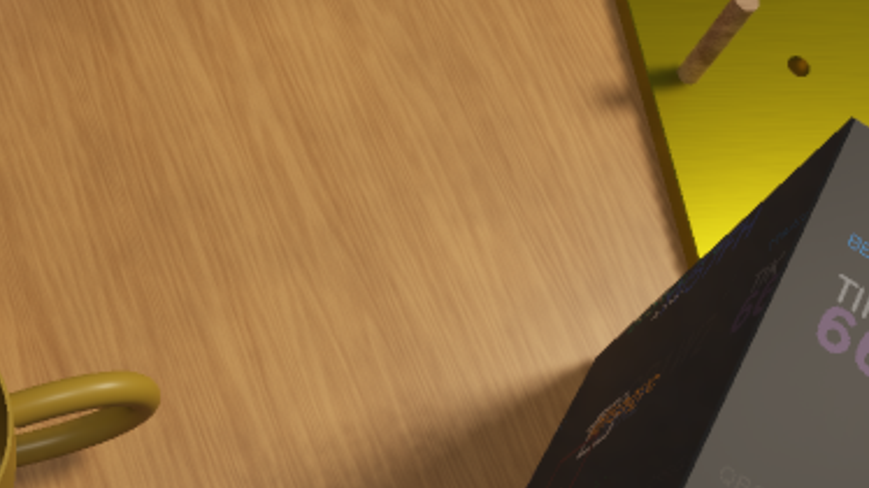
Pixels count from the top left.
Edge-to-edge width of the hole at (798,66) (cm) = 1.0
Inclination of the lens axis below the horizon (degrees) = 59
